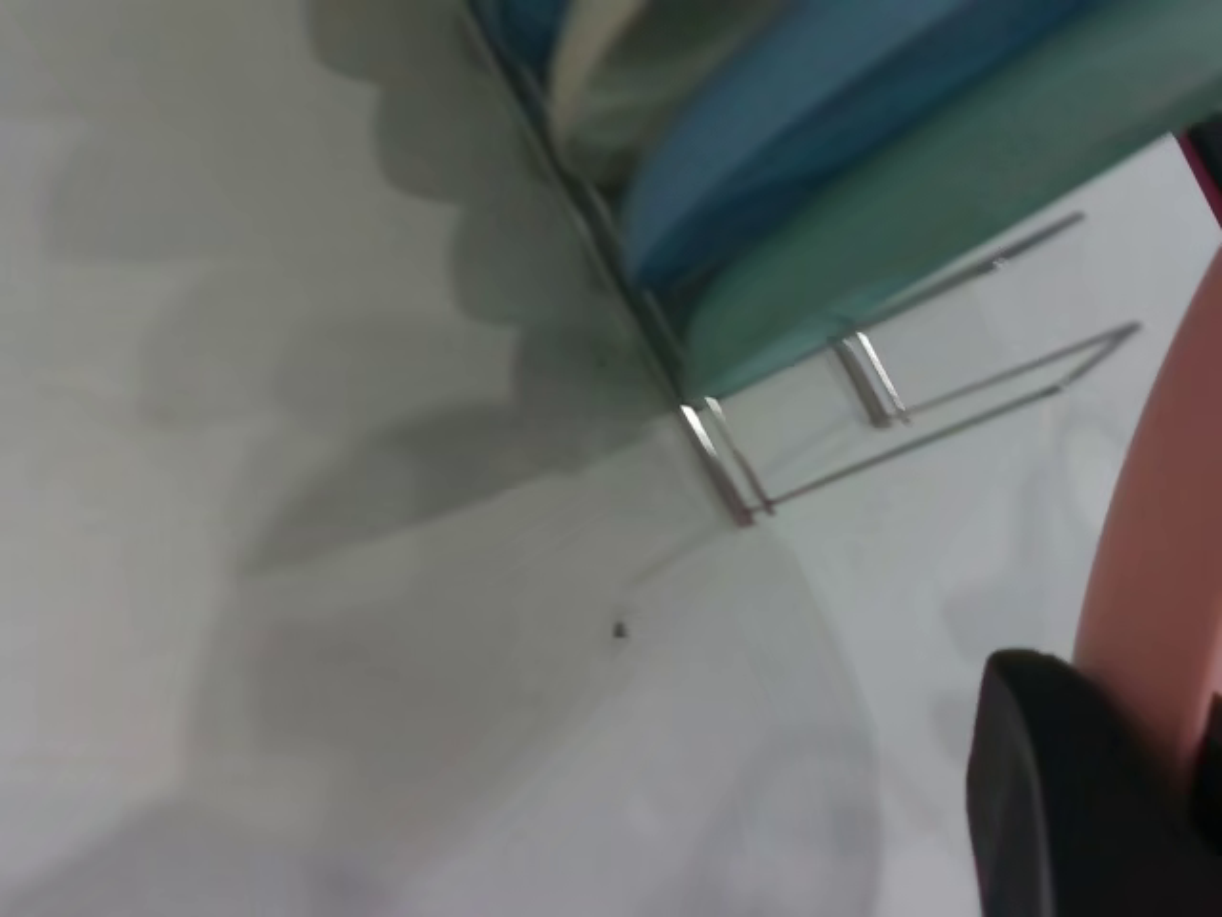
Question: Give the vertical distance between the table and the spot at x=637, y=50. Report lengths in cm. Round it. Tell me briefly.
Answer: Its height is 9cm.

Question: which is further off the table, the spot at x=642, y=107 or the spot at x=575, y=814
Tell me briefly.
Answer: It's the spot at x=642, y=107.

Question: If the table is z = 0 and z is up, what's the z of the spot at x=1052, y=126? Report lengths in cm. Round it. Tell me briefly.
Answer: It's 16cm up.

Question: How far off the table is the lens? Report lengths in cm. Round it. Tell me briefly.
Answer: The camera is at 25cm.

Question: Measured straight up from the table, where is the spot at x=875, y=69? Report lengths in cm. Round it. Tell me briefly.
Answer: Its height is 14cm.

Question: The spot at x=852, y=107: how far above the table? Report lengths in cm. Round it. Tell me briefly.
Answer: Its height is 13cm.

